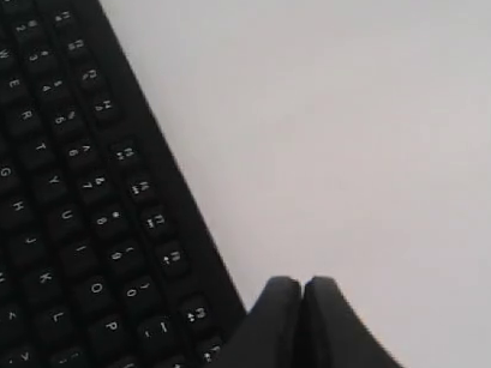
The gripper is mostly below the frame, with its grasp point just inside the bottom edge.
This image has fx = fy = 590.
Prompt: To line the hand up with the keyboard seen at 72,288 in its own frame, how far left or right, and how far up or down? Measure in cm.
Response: Left by 9.9 cm / down by 6.2 cm

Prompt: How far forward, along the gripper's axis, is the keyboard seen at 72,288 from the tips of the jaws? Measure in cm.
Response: 13.3 cm

